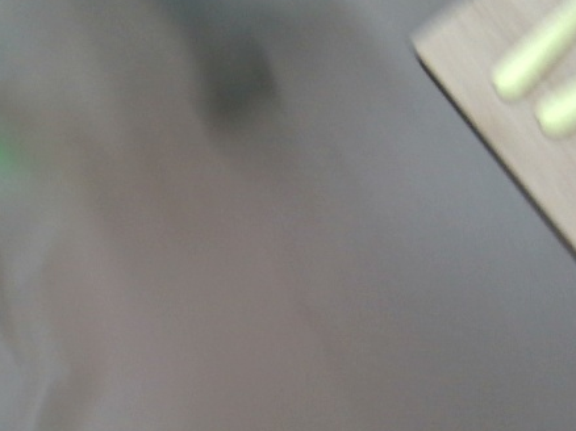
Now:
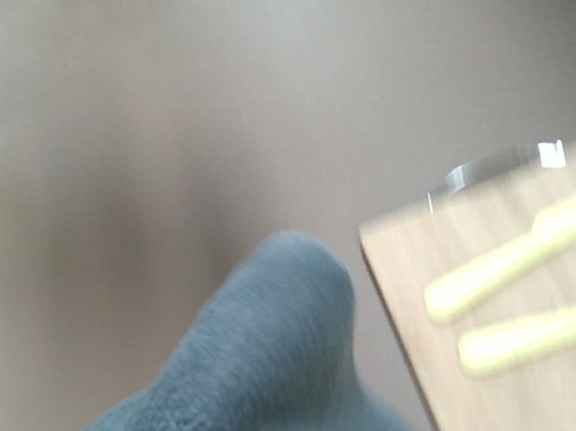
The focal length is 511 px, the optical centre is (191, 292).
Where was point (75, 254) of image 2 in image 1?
[147, 158]
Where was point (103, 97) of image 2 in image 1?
[122, 4]
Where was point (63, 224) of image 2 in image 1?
[127, 136]
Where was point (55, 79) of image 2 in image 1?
[71, 4]
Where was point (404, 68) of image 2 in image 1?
out of view
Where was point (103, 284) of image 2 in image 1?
[181, 176]
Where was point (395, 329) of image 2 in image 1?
[468, 122]
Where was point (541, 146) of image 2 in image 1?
out of view
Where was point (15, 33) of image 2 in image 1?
out of view
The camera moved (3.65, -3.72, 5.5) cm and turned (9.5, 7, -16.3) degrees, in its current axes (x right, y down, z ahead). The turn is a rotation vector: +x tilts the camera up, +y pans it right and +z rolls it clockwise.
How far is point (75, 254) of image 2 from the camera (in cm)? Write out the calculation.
In image 1: (147, 158)
Lens distortion: small
Without the rotation = (147, 158) rotated by (-9.5, -7, 16.3) degrees = (113, 228)
Disparity in x = 113 - 75 = 38 px
Pixels from centre = 113 - 191 = -78 px
Depth = (focal length * move right - pixels from centre * move ahead) / disparity = (511 * 3.65 - (-78) * 5.5) / 38 = (1865.15 - (-429)) / 38 = 2294.15 / 38 = 60.4 cm
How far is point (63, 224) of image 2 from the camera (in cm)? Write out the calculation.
In image 1: (127, 136)
Lens distortion: small
Without the rotation = (127, 136) rotated by (-9.5, -7, 16.3) degrees = (101, 202)
Disparity in x = 101 - 63 = 38 px
Pixels from centre = 101 - 191 = -90 px
Depth = (focal length * move right - pixels from centre * move ahead) / disparity = (511 * 3.65 - (-90) * 5.5) / 38 = (1865.15 - (-495)) / 38 = 2360.15 / 38 = 62.1 cm
